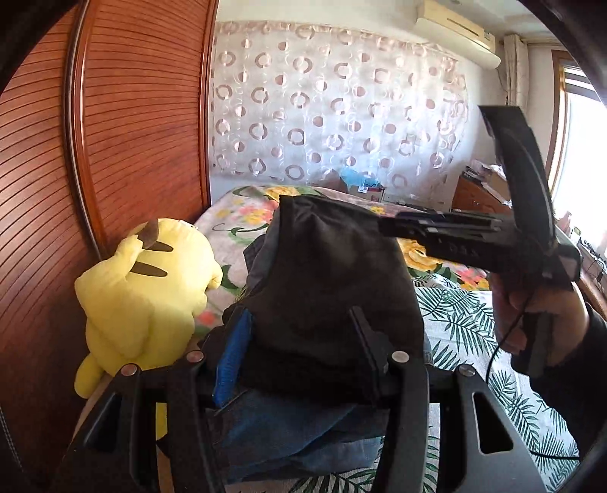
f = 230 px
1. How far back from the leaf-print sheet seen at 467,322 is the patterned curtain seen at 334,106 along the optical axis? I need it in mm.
1235 mm
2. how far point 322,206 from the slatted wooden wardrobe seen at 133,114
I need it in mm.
614 mm
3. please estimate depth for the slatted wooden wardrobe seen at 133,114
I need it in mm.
436 mm
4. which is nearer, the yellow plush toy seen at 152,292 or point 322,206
point 322,206
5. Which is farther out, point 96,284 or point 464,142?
point 464,142
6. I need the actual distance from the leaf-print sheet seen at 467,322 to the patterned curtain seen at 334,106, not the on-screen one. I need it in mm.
1756 mm
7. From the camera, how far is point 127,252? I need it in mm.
348 mm
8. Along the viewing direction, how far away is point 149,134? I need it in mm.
539 mm
